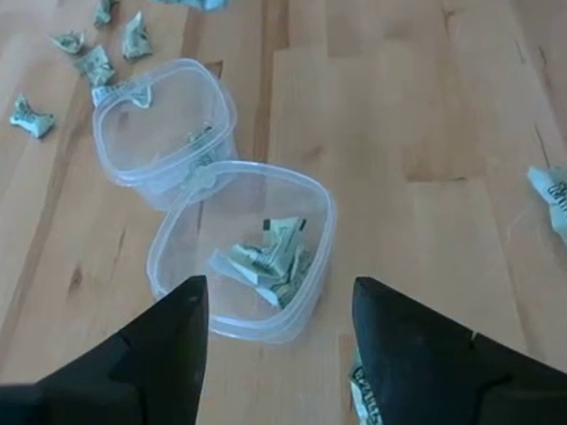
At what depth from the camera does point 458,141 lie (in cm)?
28.3

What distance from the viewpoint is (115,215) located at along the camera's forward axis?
302 mm

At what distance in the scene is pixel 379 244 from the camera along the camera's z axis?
10.07 inches

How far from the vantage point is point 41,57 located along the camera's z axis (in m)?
0.431

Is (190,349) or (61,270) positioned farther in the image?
(61,270)

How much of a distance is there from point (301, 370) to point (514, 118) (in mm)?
201

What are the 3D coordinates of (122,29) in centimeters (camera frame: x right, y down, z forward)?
(-16.2, -18.4, 42.7)

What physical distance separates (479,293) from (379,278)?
0.049 metres

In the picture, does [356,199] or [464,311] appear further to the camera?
[356,199]

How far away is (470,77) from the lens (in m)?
0.309

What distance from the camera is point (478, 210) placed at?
0.839ft

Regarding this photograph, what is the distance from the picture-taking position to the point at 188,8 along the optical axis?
423mm

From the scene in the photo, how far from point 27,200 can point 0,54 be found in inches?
9.10

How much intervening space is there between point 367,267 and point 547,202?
4.00 inches

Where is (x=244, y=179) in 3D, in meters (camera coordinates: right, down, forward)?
(-0.027, -0.022, 0.298)

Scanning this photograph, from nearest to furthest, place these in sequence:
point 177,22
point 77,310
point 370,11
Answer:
point 77,310, point 370,11, point 177,22

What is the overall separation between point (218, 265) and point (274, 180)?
2.73 inches

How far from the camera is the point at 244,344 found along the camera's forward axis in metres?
0.237

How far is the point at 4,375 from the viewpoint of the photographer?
0.824 feet

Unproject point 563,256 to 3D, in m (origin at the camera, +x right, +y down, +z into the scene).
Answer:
(0.141, 0.022, 0.234)

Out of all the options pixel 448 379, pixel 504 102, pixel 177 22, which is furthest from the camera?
pixel 177 22

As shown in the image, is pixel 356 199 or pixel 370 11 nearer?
pixel 356 199

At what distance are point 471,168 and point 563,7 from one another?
0.512 feet
